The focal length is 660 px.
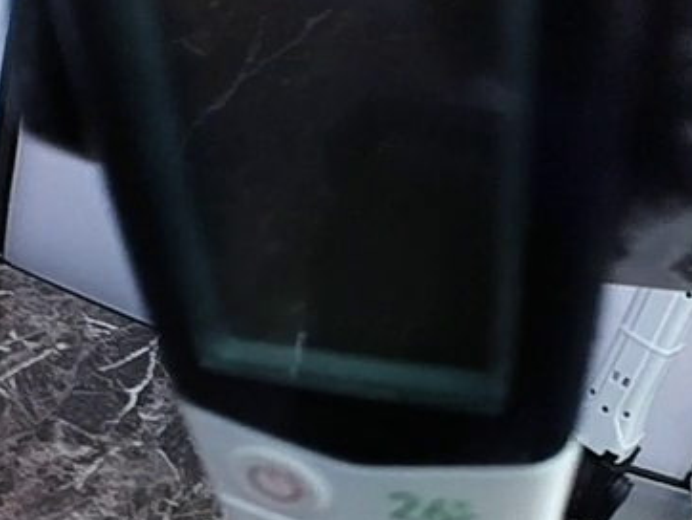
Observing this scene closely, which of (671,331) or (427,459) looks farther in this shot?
(671,331)

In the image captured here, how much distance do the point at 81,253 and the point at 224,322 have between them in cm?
86.4

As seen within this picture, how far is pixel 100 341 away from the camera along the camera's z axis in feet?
2.265

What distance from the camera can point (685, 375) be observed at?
71.3 cm

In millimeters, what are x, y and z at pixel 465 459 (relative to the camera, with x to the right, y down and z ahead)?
(8, 14, 45)

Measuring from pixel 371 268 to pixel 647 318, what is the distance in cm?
47.8

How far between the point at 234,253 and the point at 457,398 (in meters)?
0.017

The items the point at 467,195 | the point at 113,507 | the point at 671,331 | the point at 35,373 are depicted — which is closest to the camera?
the point at 467,195

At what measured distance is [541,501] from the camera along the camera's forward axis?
0.046 m

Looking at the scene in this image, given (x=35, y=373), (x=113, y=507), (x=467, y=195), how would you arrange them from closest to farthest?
(x=467, y=195) → (x=113, y=507) → (x=35, y=373)

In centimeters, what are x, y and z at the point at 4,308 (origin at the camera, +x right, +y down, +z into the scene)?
(-39.1, 5.2, 68.2)

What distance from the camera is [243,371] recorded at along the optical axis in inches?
1.80

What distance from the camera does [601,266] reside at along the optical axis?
0.114ft

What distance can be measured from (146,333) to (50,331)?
0.371 feet

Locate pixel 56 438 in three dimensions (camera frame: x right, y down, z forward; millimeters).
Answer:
(-258, 154, 528)

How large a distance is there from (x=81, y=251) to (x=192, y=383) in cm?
86.0

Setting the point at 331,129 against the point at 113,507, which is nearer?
the point at 331,129

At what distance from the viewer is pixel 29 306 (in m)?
0.705

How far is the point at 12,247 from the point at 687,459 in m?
0.967

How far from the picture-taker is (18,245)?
2.815 feet

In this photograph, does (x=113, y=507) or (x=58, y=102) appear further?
(x=113, y=507)

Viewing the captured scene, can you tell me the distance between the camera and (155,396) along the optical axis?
0.632 metres

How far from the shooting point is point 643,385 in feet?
1.505
